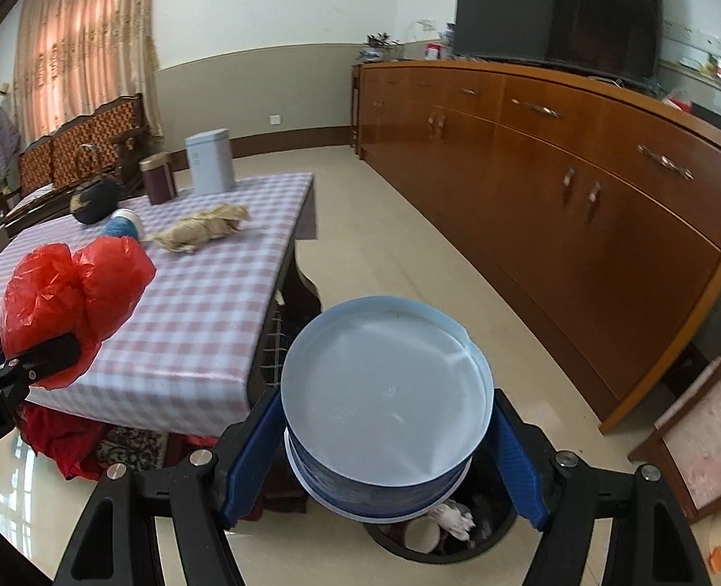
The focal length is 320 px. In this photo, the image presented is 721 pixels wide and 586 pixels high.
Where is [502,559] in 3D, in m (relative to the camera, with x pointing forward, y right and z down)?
(0.413, 0.268, 0.520)

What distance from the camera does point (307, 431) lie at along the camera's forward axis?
86 mm

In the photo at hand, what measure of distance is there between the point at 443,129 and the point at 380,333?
1.293 metres

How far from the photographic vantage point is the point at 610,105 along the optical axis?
17.67 inches

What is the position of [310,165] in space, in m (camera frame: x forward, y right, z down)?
(2.232, -0.383, -0.952)

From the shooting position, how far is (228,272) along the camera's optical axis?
1.178ft

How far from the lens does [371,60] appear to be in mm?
2059

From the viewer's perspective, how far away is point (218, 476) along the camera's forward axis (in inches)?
2.54

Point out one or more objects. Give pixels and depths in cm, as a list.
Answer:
- blue paper cup (384, 408): 9.3 cm

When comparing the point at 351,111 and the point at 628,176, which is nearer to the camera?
the point at 628,176

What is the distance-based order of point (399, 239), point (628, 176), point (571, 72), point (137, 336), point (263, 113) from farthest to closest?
1. point (263, 113)
2. point (399, 239)
3. point (571, 72)
4. point (628, 176)
5. point (137, 336)

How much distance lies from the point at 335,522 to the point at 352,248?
99.7 cm

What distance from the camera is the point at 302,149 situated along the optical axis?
2641 millimetres

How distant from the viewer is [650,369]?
0.473 metres

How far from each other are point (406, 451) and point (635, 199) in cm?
72.9

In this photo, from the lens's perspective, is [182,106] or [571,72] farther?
[182,106]

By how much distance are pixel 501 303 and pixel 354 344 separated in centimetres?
103.5

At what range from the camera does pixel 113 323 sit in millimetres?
139
